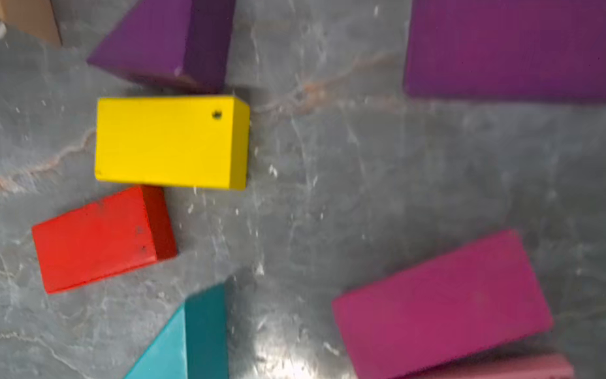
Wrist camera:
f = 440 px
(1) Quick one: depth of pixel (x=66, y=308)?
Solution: ~194 mm
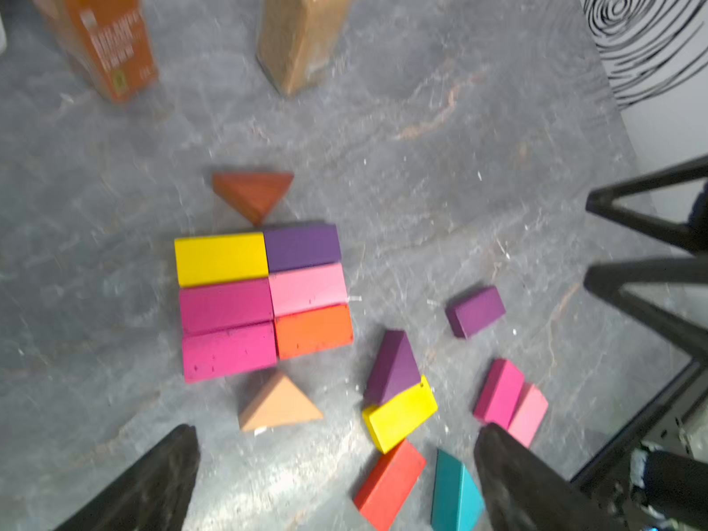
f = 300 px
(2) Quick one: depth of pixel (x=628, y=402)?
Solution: ~391 mm
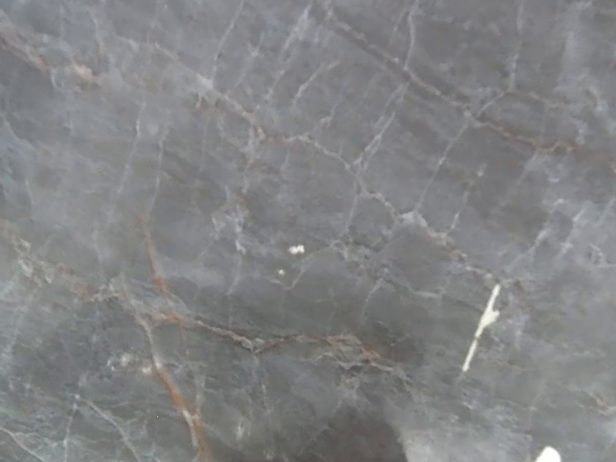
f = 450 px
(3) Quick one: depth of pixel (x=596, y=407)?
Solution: ~133 mm
